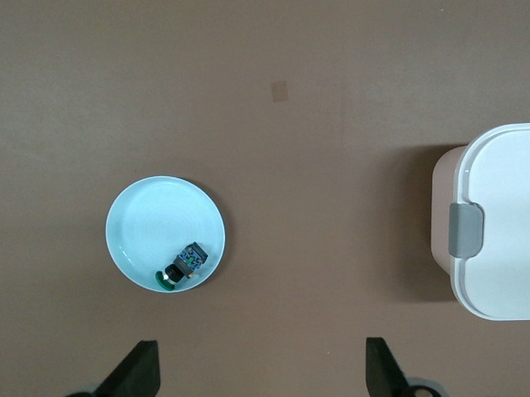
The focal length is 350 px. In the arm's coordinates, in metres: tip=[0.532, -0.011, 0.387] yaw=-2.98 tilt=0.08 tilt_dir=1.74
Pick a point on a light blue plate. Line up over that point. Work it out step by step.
Light blue plate: pixel (157, 223)
Where the gripper would land: (280, 210)
Gap right in the image ≈ -0.194 m
Gap up in the image ≈ -0.017 m
Image right, in the arm's axes = (cos(yaw), sin(yaw)) = (cos(-2.98), sin(-2.98)) = (-0.987, -0.161)
Image up, in the arm's axes = (-sin(yaw), cos(yaw)) = (0.161, -0.987)
Move = gap right · image right + gap up · image up = -0.194 · (-0.987, -0.161) + (-0.017) · (0.161, -0.987) = (0.189, 0.048) m
Target = tip + move = (0.532, -0.011) + (0.189, 0.048) = (0.721, 0.037) m
Distance to move = √(0.189² + 0.048²) = 0.195 m
Lined up before moving (within 0.02 m)? 0.195 ≥ 0.02, so no
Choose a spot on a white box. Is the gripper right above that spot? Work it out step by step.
White box: pixel (519, 264)
Where the gripper would land: (280, 210)
Gap right in the image ≈ 0.278 m
Gap up in the image ≈ -0.044 m
Image right, in the arm's axes = (cos(yaw), sin(yaw)) = (cos(-2.98), sin(-2.98)) = (-0.987, -0.161)
Image up, in the arm's axes = (-sin(yaw), cos(yaw)) = (0.161, -0.987)
Move = gap right · image right + gap up · image up = 0.278 · (-0.987, -0.161) + (-0.044) · (0.161, -0.987) = (-0.281, -0.001) m
Target = tip + move = (0.532, -0.011) + (-0.281, -0.001) = (0.251, -0.012) m
Distance to move = √((-0.281)² + (-0.001)²) = 0.281 m
Lined up (within 0.02 m)? 0.281 ≥ 0.02, so no
